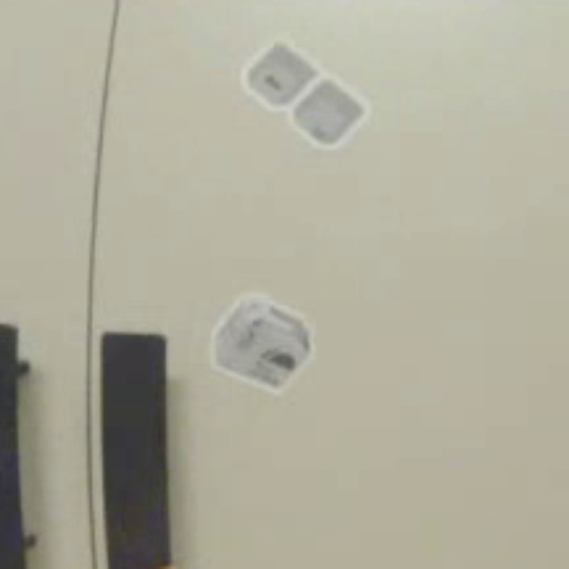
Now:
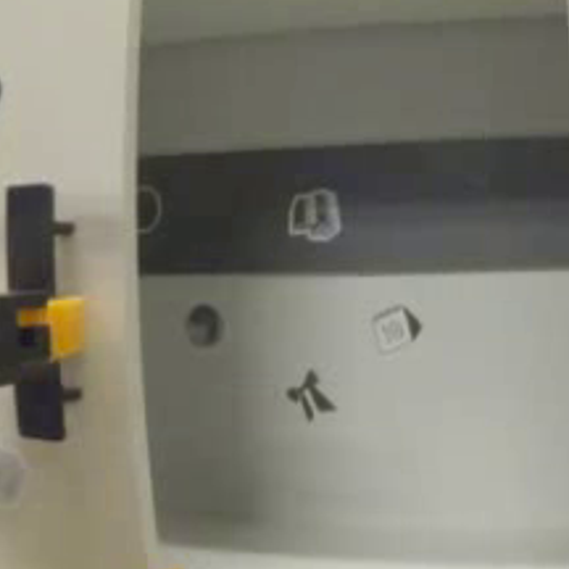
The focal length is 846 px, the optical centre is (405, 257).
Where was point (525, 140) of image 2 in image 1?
hidden
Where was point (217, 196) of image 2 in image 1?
hidden
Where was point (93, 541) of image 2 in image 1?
out of view
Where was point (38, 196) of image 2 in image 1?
out of view
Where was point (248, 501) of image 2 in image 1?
out of view
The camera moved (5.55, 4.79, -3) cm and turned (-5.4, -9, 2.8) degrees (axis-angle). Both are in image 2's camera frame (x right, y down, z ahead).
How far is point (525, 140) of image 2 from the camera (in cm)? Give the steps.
In image 1: hidden, so can't triangulate
Estimated depth ≈ 69.6 cm
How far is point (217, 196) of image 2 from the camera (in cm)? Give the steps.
In image 1: hidden, so can't triangulate
Estimated depth ≈ 75.4 cm
